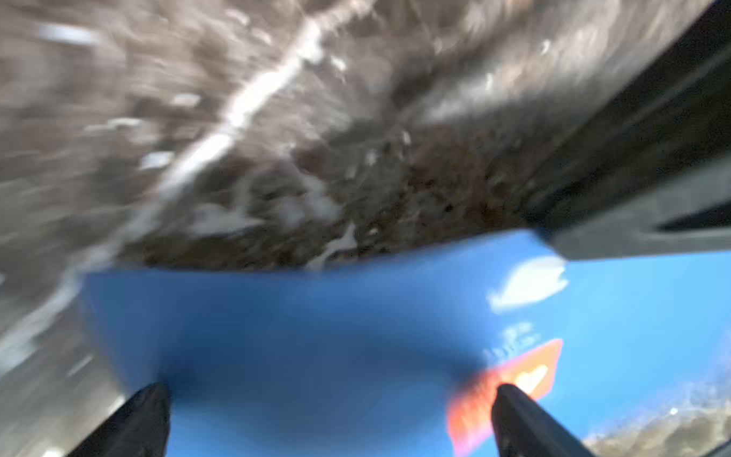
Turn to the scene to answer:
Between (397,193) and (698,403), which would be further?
(698,403)

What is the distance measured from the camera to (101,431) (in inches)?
2.88

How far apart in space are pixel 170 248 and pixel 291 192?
0.038 meters

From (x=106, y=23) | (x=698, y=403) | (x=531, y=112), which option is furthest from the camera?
(x=698, y=403)

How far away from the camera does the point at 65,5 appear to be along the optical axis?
7.4 cm

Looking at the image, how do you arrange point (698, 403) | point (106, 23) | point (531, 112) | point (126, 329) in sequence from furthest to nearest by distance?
point (698, 403) → point (531, 112) → point (126, 329) → point (106, 23)

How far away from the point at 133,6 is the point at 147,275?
0.067 meters

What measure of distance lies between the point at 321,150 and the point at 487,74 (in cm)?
5.7

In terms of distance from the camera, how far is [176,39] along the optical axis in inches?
3.30

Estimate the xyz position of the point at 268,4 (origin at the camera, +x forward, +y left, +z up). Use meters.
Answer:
(0.088, 0.026, 0.055)

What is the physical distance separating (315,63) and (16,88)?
2.94 inches

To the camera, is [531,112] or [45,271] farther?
[531,112]

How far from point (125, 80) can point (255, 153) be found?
3.7cm

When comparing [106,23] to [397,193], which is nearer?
[106,23]

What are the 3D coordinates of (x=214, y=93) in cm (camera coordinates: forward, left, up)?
(9.0, 4.1, 3.4)

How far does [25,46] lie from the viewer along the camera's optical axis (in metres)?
0.074

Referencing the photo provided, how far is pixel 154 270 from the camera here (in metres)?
0.099

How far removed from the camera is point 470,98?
0.114 meters

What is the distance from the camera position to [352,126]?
0.345ft

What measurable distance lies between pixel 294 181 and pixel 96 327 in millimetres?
69

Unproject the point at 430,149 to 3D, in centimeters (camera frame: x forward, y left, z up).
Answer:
(11.5, -1.9, 2.4)

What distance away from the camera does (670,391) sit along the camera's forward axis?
0.587 feet

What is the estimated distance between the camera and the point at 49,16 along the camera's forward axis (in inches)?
2.90
